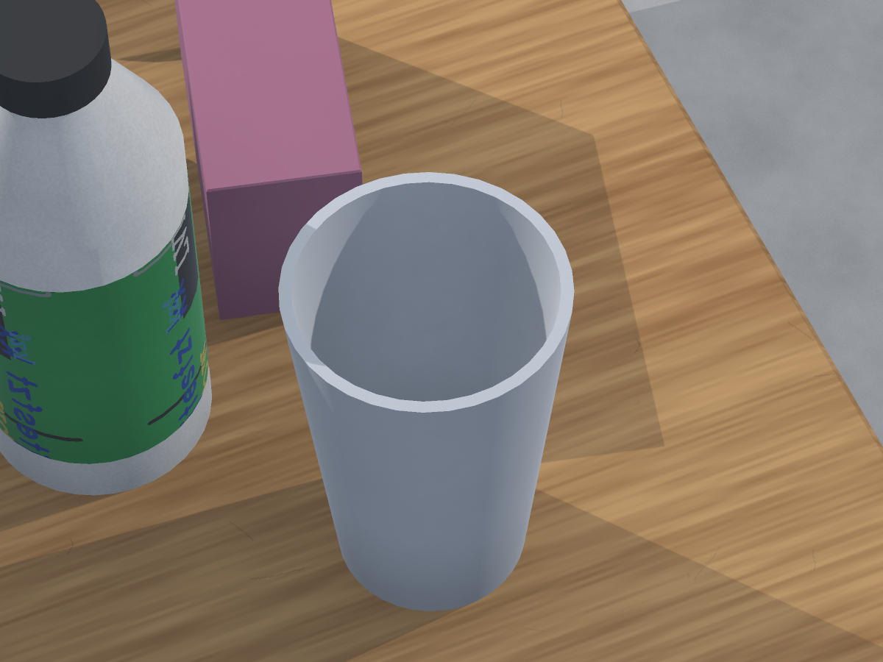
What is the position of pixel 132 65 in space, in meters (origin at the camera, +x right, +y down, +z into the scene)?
(-0.087, -0.074, 0.995)

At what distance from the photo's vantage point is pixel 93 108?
0.816m

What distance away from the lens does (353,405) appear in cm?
80.7

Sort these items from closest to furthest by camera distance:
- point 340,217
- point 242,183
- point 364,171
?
point 340,217 < point 242,183 < point 364,171

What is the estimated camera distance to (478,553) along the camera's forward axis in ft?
2.855

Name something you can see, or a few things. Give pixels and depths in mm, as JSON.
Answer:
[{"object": "block", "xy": [264, 134], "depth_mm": 908}]

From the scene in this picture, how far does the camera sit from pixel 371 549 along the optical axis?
0.871m

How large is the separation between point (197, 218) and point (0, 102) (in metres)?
0.159

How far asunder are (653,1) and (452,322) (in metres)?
1.285

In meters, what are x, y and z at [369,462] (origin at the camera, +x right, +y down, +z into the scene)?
(-0.017, 0.031, 0.828)

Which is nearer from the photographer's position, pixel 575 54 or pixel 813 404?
pixel 813 404

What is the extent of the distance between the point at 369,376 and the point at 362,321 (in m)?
0.021

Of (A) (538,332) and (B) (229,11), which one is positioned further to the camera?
(B) (229,11)

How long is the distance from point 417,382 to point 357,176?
0.055 metres

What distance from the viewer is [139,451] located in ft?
2.959

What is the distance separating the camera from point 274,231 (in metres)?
0.916

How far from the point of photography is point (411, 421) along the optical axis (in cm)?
80.5

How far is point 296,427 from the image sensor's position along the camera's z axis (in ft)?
3.034
